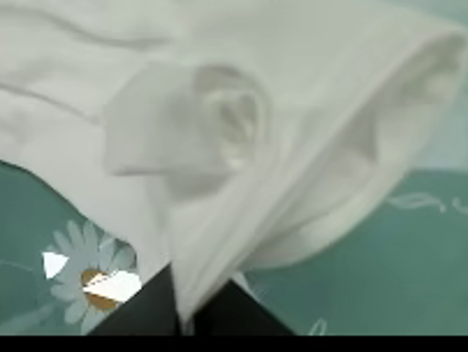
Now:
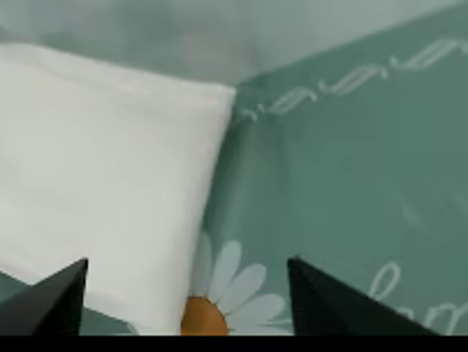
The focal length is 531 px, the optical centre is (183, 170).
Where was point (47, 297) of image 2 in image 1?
on the gripper
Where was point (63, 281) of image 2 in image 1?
on the gripper
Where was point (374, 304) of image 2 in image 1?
on the gripper
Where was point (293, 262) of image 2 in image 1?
on the gripper
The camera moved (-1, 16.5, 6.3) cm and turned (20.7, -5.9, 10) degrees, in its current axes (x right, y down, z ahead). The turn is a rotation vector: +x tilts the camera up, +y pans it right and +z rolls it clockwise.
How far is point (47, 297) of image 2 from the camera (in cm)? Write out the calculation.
Match in image 1: it moves with the camera, so can't triangulate
Depth: about 15.6 cm
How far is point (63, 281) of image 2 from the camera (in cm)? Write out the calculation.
Match in image 1: it moves with the camera, so can't triangulate
Depth: about 16.9 cm
